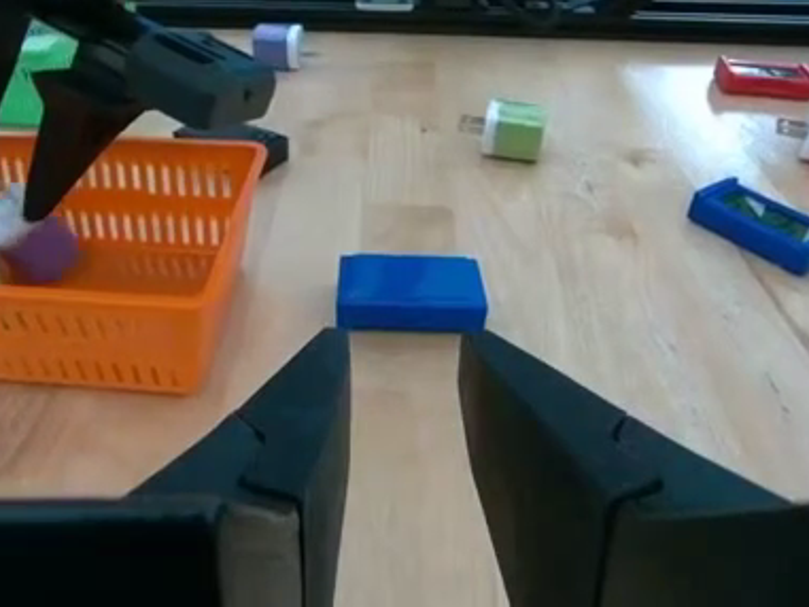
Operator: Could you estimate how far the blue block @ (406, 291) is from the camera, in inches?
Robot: Approximately 11.3 in.
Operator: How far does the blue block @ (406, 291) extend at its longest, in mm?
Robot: Roughly 61 mm.
